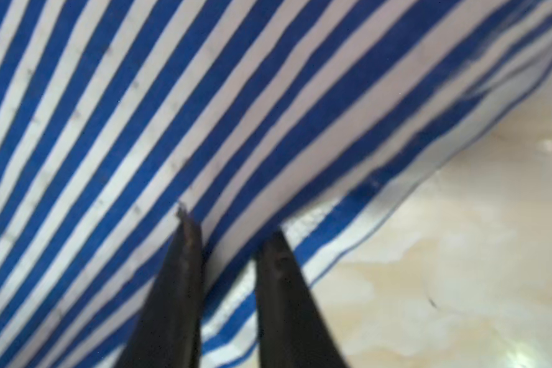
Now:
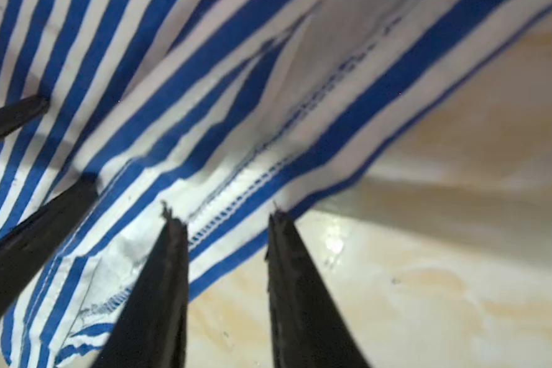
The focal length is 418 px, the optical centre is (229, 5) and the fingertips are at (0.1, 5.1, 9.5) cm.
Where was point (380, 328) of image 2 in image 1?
out of view
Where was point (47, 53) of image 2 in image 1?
[3, 254]
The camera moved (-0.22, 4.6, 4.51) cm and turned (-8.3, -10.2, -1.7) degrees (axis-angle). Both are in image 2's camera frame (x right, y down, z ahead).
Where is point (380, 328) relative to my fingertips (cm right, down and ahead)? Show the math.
In image 1: out of view, so can't triangulate
Depth by eye: about 10.6 cm
Right of the camera: about 3.8 cm
Down from the camera: about 7.6 cm
From the fingertips = (right, down, depth) - fingertips = (3.8, 7.6, 10.6) - (0.1, 5.1, 9.5) = (3.7, 2.5, 1.1) cm
If I closed now, would that point be between the fingertips? no
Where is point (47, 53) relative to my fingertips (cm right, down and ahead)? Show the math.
In image 1: (3, 254)
Lens distortion: small, but non-square pixels can throw off triangulation
Depth by eye: about 12.5 cm
Right of the camera = (x - centre x) * depth / focal length = (47 - 229) * 12.5 / 418 = -5.4 cm
Down from the camera = (y - centre y) * depth / focal length = (53 - 5) * 12.5 / 418 = 1.4 cm
From the fingertips = (right, down, depth) - fingertips = (-5.4, 1.4, 12.5) - (0.1, 5.1, 9.5) = (-5.5, -3.7, 3.0) cm
If I closed now, would that point be between the fingertips? no
